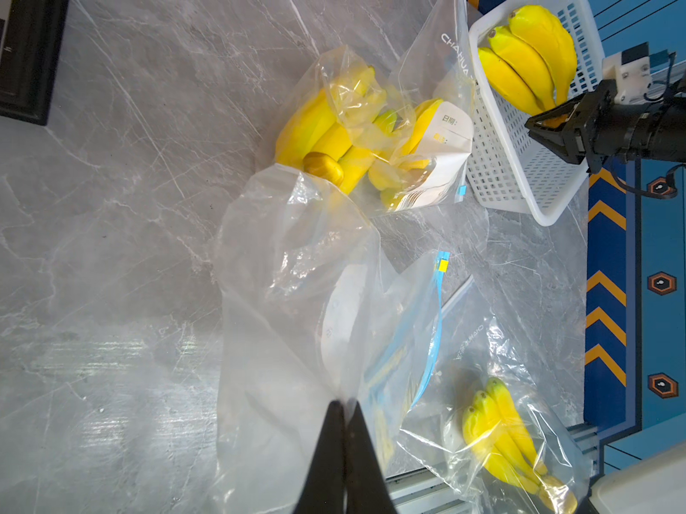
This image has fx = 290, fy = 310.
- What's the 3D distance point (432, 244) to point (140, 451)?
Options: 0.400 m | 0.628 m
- 0.400 m
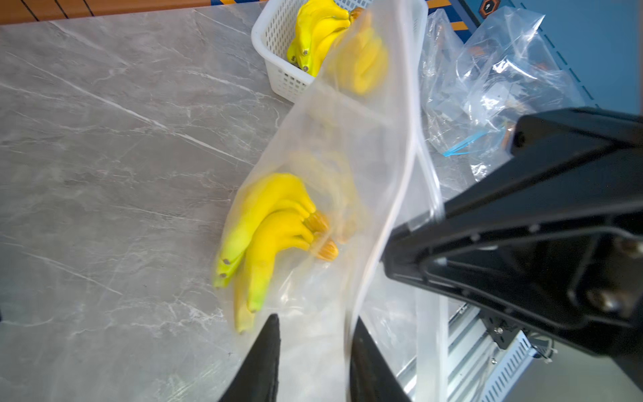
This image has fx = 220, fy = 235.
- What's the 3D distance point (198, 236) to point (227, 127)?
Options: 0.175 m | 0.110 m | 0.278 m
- 0.175 m
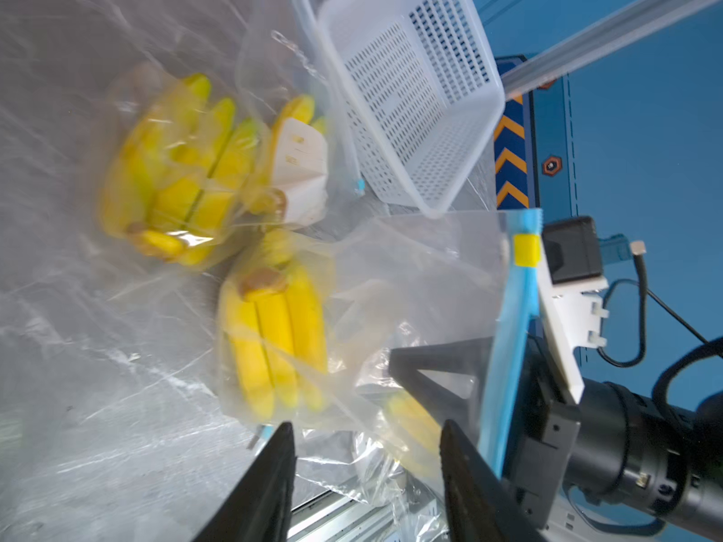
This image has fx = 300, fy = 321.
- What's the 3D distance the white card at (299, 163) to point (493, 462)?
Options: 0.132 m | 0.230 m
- 0.230 m
